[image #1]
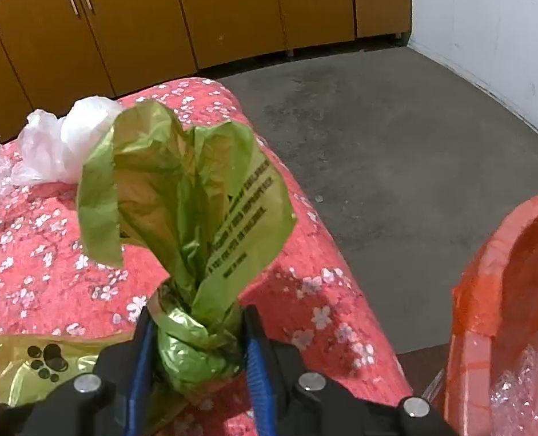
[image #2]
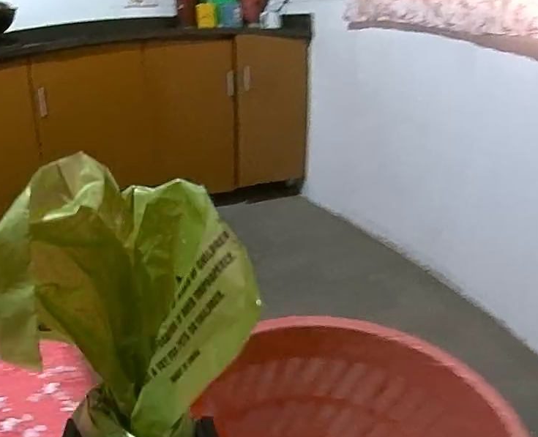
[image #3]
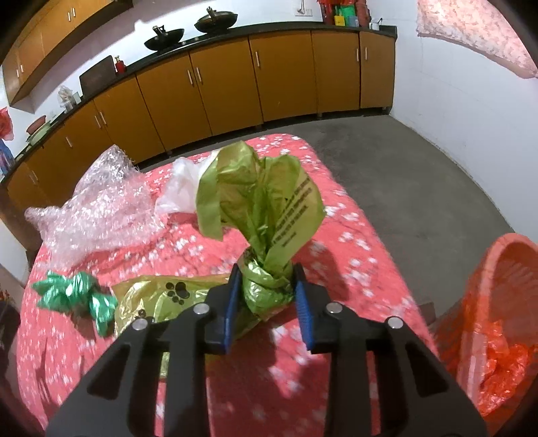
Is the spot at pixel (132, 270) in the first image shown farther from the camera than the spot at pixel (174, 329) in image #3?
Yes
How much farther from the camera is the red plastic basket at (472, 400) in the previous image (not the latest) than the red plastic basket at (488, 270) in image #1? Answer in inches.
6.3 inches
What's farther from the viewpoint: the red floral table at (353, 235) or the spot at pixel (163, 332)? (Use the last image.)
The red floral table at (353, 235)
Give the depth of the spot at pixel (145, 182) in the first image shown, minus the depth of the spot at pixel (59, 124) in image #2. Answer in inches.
-55.8 inches
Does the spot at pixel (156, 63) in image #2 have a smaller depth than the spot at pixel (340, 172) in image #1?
No
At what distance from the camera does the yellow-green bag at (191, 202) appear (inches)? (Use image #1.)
3.5 inches
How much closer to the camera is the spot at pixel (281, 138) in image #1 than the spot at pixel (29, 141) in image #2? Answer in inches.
12.7 inches
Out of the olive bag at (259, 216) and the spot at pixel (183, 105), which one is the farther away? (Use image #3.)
The spot at pixel (183, 105)
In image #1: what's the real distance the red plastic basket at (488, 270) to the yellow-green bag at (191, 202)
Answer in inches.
5.7 inches
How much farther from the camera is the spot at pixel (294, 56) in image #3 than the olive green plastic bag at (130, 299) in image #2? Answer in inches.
37.9 inches
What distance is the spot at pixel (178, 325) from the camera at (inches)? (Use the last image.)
2.5 inches
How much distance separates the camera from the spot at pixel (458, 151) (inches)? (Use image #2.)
55.2 inches
